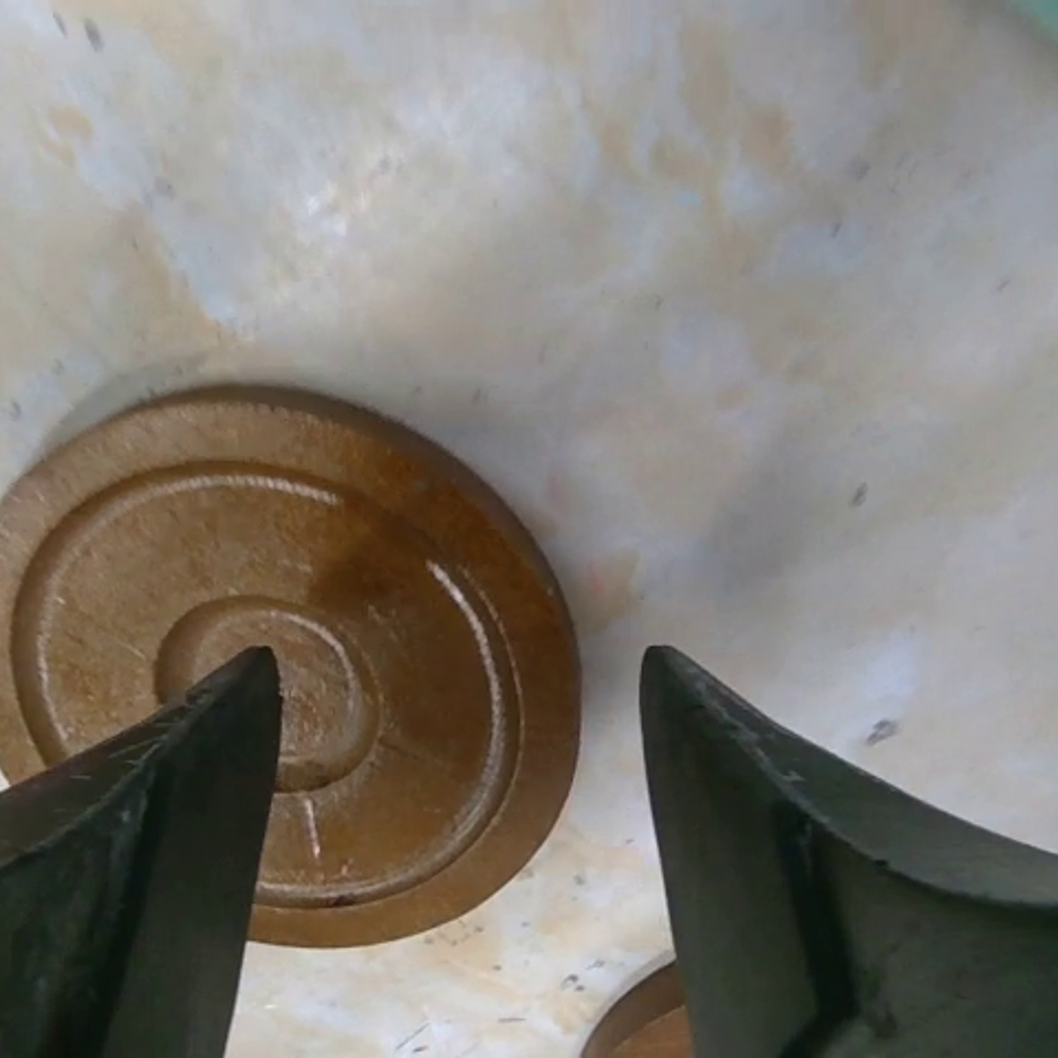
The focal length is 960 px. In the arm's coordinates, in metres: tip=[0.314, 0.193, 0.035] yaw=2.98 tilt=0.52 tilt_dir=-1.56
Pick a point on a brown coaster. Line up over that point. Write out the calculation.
Brown coaster: pixel (247, 519)
Spot straight below the gripper: (466, 640)
Gap right in the picture ≈ -0.035 m
Gap up in the picture ≈ 0.021 m
Picture right, in the arm's axes = (cos(yaw), sin(yaw)) = (cos(2.98), sin(2.98)) = (-0.987, 0.161)
Picture up, in the arm's axes = (-sin(yaw), cos(yaw)) = (-0.161, -0.987)
Move = gap right · picture right + gap up · picture up = -0.035 · (-0.987, 0.161) + 0.021 · (-0.161, -0.987) = (0.031, -0.026) m
Target = tip + move = (0.314, 0.193) + (0.031, -0.026) = (0.345, 0.167) m
Distance to move = √(0.031² + (-0.026)²) = 0.040 m
Lined up before moving (within 0.02 m)? 0.040 ≥ 0.02, so no
